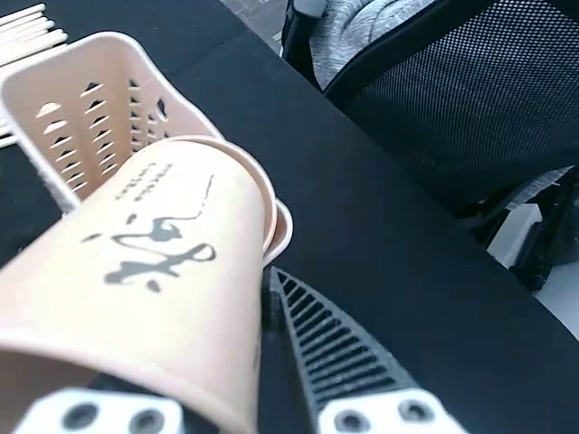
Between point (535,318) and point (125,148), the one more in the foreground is point (125,148).
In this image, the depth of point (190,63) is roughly 40 cm.
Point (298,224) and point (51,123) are 21 cm apart.
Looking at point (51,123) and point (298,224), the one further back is point (298,224).
